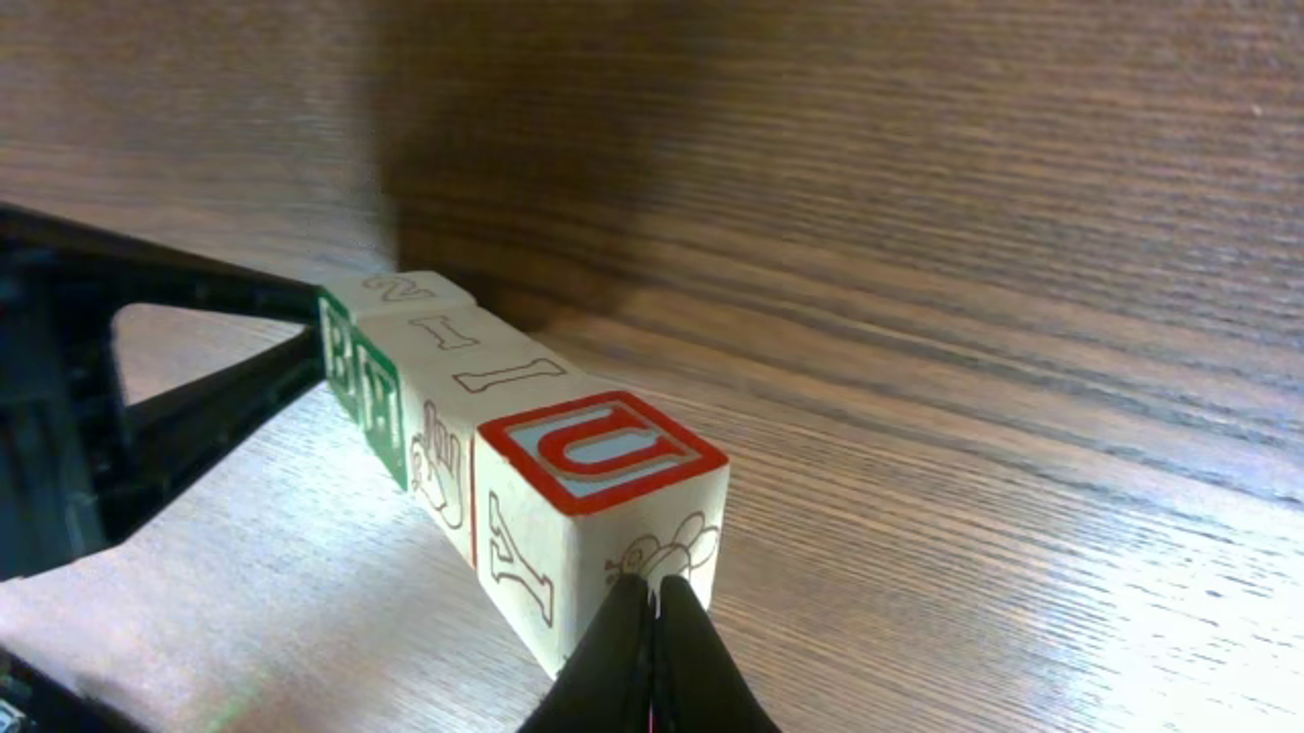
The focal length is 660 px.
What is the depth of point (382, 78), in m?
0.176
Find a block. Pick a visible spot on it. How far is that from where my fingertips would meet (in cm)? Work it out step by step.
Where the fingertips would meet: at (644, 606), depth ≈ 9.5 cm
Block: at (600, 479), depth ≈ 9.6 cm
Ahead = object depth − fingertip depth = 9.6 − 9.5 = 0.1 cm
Right of the fingertips ≈ -0.7 cm
Down from the fingertips ≈ -1.8 cm
Distance = √(ahead² + right² + down²) = √(0.1² + (-0.7)² + (-1.8)²) = 1.9 cm
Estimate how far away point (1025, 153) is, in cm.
12.1
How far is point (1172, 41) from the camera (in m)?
0.108
